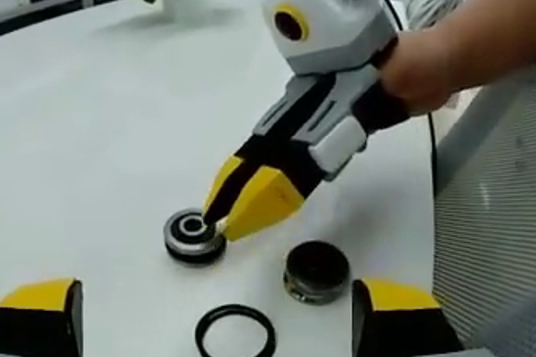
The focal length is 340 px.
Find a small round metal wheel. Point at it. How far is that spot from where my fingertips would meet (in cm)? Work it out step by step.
Where the fingertips would meet: pixel (241, 287), depth ≈ 11.6 cm
Small round metal wheel: pixel (196, 244), depth ≈ 21.4 cm
Forward = object depth − fingertip depth = 21.4 − 11.6 = 9.8 cm
Right of the fingertips ≈ -2.7 cm
Down from the fingertips ≈ 1.8 cm
Straight-line distance = √(forward² + right² + down²) = √(9.8² + (-2.7)² + 1.8²) = 10.3 cm
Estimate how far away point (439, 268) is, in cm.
23.3
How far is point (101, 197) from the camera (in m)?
0.275
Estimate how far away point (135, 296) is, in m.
0.193
